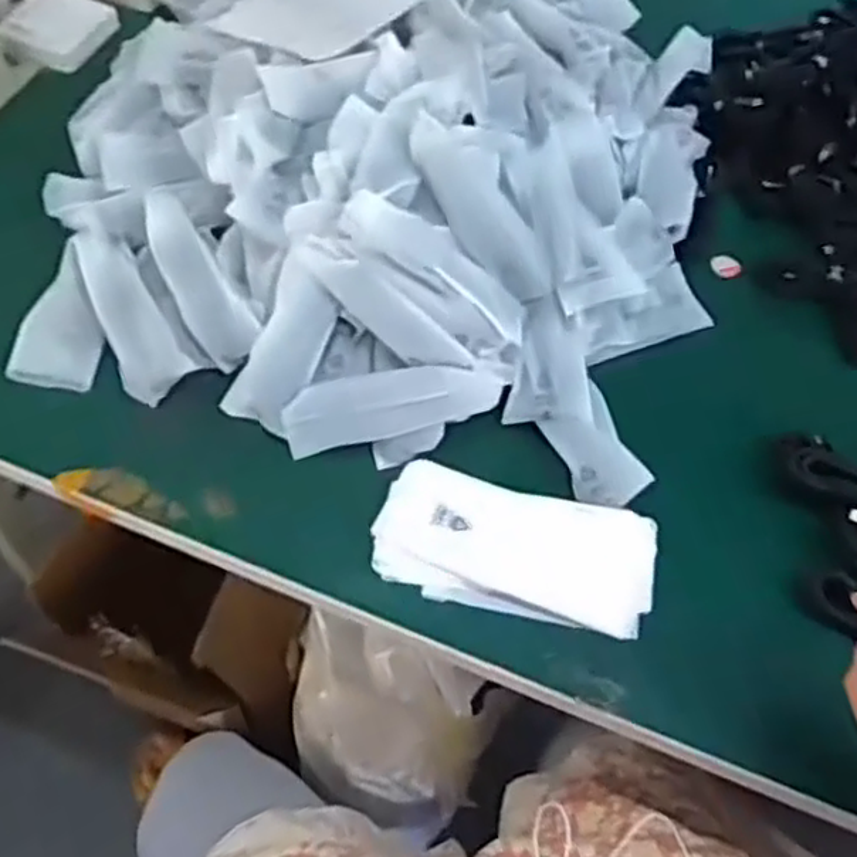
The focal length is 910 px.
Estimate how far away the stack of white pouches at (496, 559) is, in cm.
61.2
